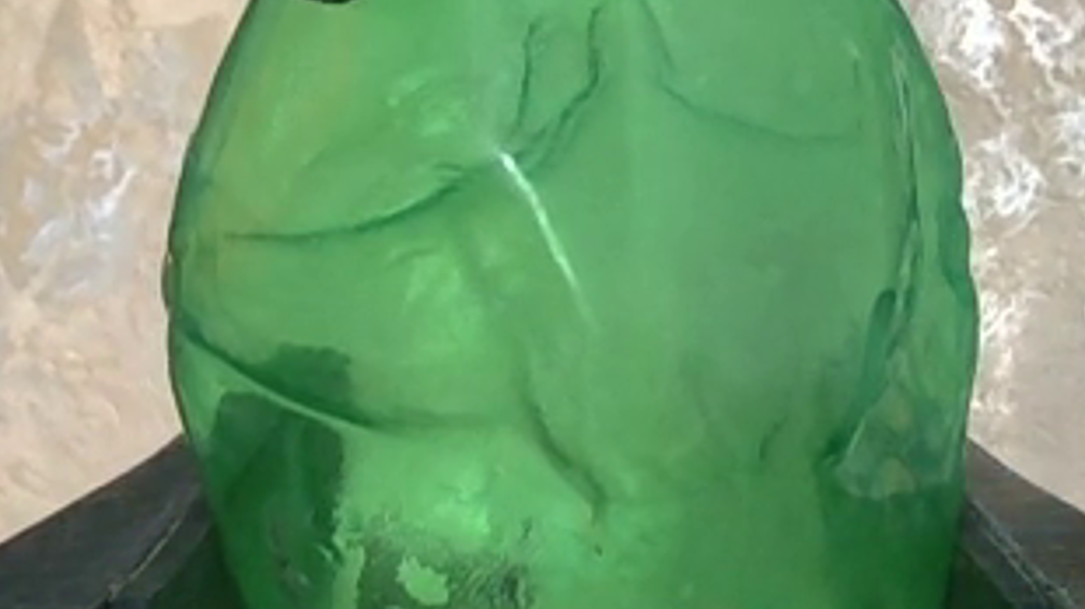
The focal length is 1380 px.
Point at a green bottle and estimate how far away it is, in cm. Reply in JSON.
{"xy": [579, 313], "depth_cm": 7.7}
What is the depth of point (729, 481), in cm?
8.0
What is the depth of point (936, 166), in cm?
9.1
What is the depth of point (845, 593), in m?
0.087
